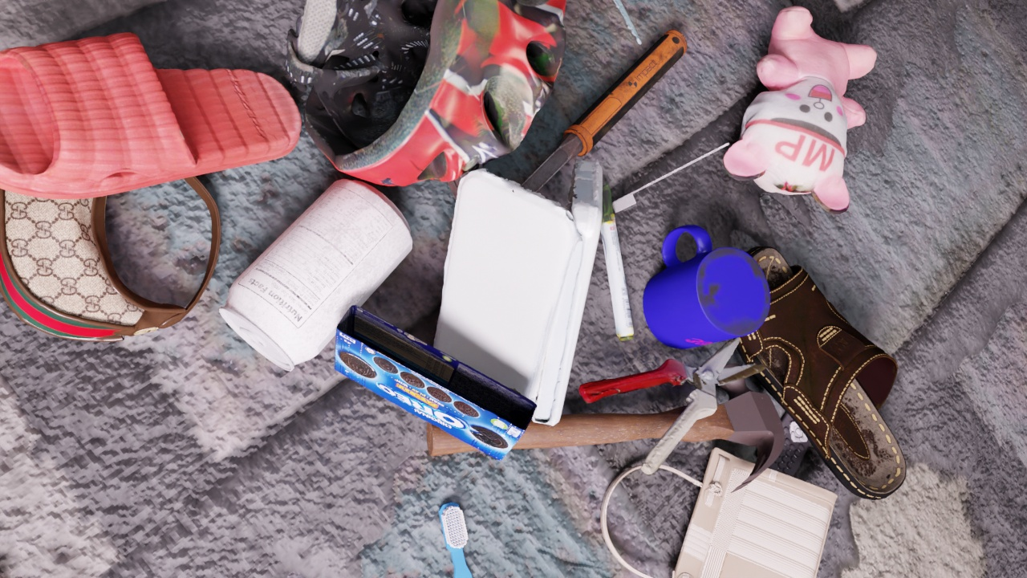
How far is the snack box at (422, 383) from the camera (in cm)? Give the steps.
Opposite edges: (336, 332), (523, 433)
Actual size across the view ≈ 15.7 cm
Size in pixels = √((523 - 336)² + (433 - 332)²) = 213 px
Focal length ≈ 740 px
Distance from the camera = focal length × actual size / size in pixels = 740 × 15.7 / 213 = 54.5 cm
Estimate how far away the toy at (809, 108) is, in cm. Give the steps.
Opposite edges: (800, 6), (737, 177)
Actual size across the view ≈ 19.1 cm
Size in pixels = √((800 - 737)² + (177 - 6)²) = 182 px
Distance from the camera = focal length × actual size / size in pixels = 740 × 19.1 / 182 = 77.7 cm
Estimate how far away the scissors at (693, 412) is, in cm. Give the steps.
Opposite edges: (642, 472), (764, 366)
Actual size across the view ≈ 14.1 cm
Size in pixels = √((764 - 642)² + (472 - 366)²) = 162 px
Distance from the camera = focal length × actual size / size in pixels = 740 × 14.1 / 162 = 64.4 cm
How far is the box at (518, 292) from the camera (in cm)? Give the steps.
Opposite edges: (580, 161), (537, 423)
Actual size across the view ≈ 19.8 cm
Size in pixels = √((580 - 537)² + (423 - 161)²) = 266 px
Distance from the camera = focal length × actual size / size in pixels = 740 × 19.8 / 266 = 55.1 cm
